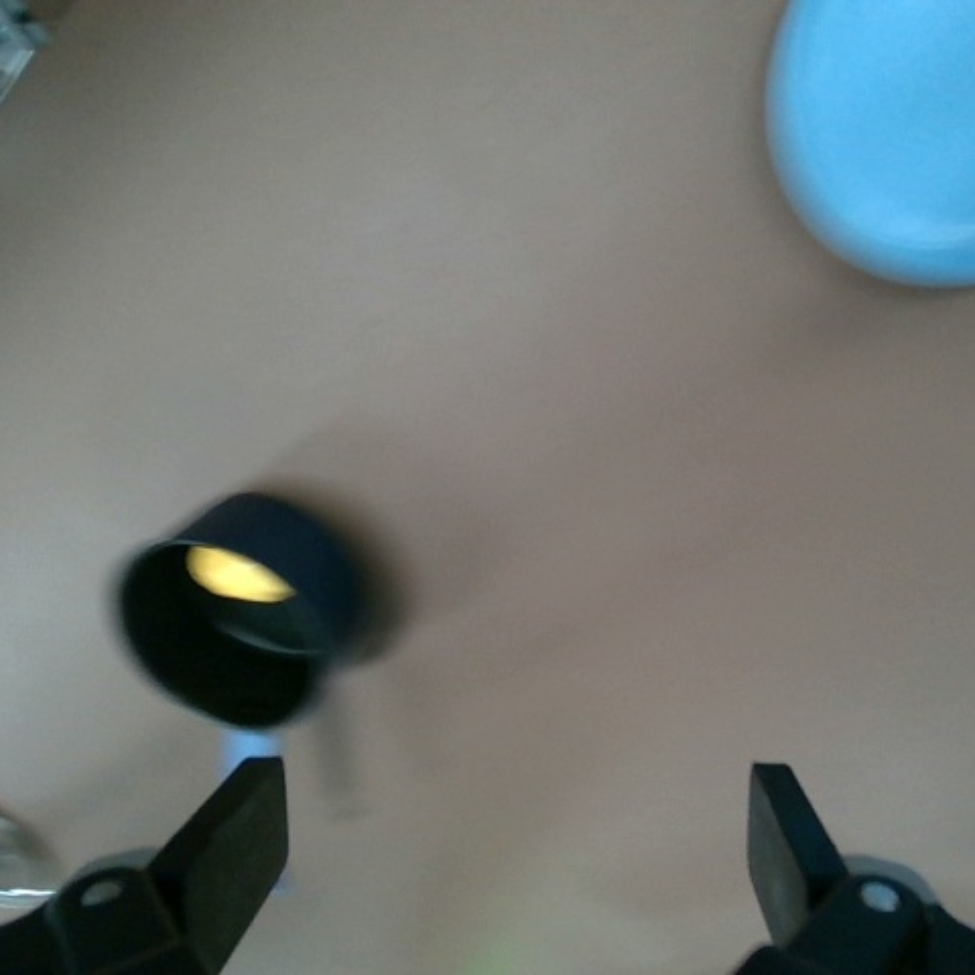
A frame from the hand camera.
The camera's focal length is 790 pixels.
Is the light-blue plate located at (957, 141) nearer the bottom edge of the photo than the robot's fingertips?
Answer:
no
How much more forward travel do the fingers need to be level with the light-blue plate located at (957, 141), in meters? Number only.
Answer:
0.268
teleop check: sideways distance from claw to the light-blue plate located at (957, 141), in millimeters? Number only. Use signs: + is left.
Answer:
-213
